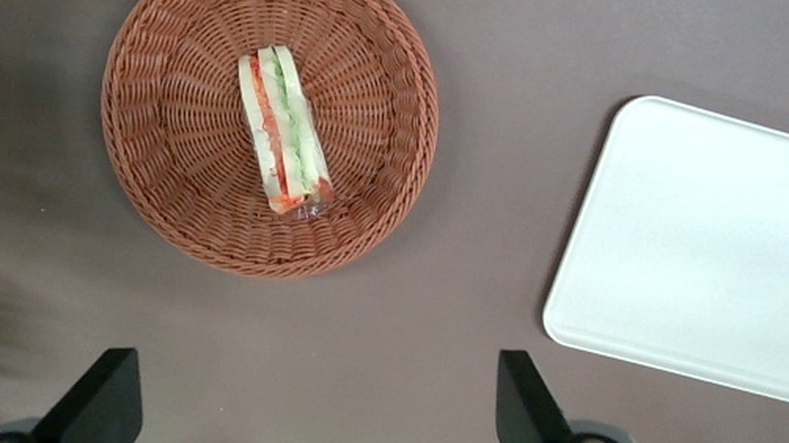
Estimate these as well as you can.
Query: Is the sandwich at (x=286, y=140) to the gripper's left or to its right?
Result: Should be left.
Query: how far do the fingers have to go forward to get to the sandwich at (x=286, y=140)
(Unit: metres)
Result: 0.336 m.
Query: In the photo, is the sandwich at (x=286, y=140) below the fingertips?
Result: No.
